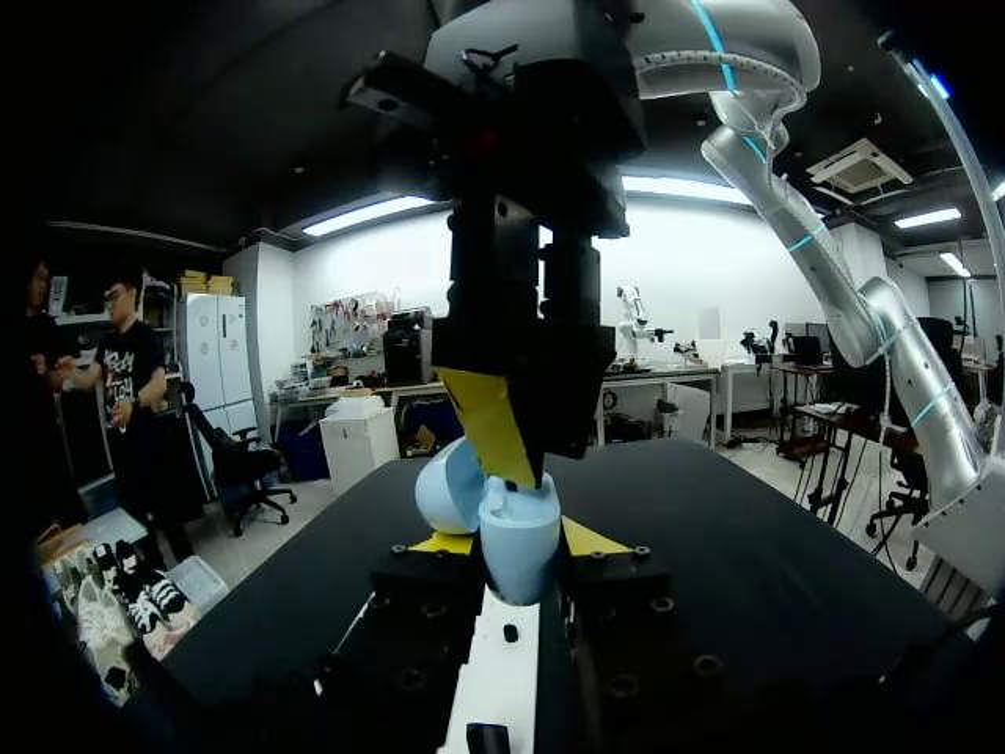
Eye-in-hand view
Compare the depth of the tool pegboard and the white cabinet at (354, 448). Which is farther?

That would be the tool pegboard.

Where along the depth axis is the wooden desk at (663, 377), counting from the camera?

Approximately 220 centimeters.

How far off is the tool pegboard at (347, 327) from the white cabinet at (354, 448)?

approx 173 centimeters

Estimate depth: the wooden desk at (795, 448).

207 centimeters, roughly.

